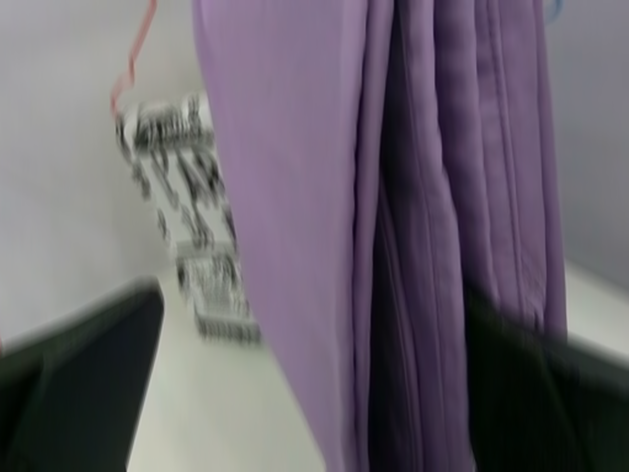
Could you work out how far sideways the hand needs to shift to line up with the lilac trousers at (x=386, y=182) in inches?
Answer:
0.9 inches right
